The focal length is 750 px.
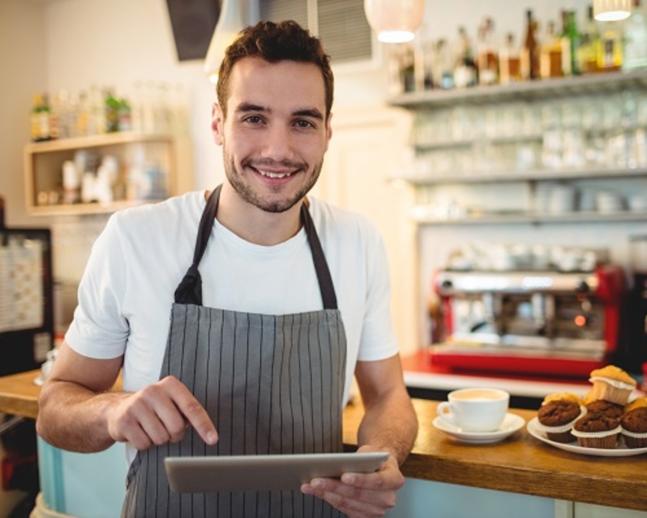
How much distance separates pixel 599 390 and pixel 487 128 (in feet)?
8.66

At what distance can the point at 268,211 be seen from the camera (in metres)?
1.61

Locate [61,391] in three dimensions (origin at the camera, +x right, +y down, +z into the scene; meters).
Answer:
(-0.54, 0.27, 1.54)

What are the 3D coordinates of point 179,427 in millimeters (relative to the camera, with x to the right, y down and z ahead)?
(-245, 288, 1278)

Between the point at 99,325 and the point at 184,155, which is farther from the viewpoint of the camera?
the point at 184,155

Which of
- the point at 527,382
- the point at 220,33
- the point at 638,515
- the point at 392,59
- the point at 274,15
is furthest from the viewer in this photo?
the point at 274,15

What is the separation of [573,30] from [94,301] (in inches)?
124

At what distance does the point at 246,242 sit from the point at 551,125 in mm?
2787

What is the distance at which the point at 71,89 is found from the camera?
622cm

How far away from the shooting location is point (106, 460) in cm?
227

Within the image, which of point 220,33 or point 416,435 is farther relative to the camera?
point 220,33

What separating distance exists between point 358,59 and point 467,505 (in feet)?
11.9

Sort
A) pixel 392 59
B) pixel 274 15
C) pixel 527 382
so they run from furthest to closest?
1. pixel 274 15
2. pixel 392 59
3. pixel 527 382

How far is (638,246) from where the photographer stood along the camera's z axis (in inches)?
156

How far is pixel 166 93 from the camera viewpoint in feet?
18.2

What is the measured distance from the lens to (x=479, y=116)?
431 centimetres

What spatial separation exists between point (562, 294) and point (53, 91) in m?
4.67

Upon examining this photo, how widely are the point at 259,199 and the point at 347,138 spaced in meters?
3.41

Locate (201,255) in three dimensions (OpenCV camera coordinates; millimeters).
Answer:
(-268, -8, 1643)

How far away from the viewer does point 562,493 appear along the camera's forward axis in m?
1.52

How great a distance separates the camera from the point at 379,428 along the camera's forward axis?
1691 mm

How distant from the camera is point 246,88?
5.26ft

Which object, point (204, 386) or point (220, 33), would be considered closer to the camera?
point (204, 386)
